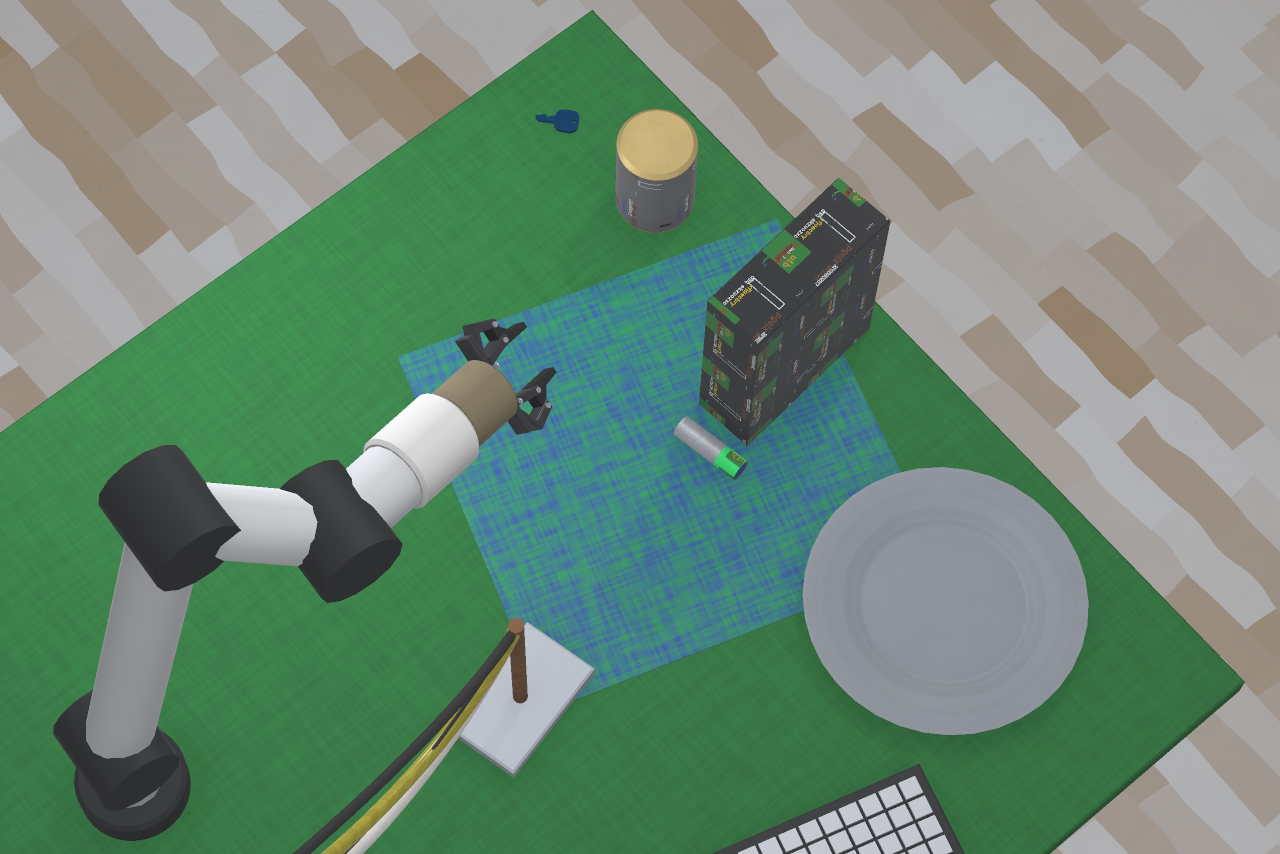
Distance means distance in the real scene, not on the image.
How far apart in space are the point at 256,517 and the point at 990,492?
78.2cm

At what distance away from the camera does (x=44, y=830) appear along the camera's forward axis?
2.60 meters

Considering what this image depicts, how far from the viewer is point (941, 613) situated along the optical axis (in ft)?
8.83

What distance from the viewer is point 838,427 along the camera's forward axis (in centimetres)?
276.8

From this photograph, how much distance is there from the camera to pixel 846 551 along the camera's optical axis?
270.7 cm

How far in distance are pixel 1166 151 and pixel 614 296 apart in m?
1.26

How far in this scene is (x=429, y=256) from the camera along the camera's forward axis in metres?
2.83

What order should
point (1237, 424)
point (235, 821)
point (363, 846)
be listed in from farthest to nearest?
1. point (1237, 424)
2. point (235, 821)
3. point (363, 846)

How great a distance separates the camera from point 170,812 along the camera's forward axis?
257.9cm

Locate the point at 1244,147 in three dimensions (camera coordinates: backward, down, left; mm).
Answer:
(-3855, -354, -766)

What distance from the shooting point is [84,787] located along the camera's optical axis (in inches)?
101.69

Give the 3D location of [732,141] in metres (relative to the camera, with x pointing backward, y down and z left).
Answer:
(-3.846, -0.361, -0.117)

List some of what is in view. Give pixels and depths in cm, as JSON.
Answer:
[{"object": "plate", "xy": [945, 601], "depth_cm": 269.6}, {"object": "box", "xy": [792, 311], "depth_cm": 257.7}]

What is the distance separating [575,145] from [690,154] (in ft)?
0.55

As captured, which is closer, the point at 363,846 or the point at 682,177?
the point at 363,846

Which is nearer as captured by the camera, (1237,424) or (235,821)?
(235,821)

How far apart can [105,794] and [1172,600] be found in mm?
1555

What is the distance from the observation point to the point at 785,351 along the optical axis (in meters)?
2.64
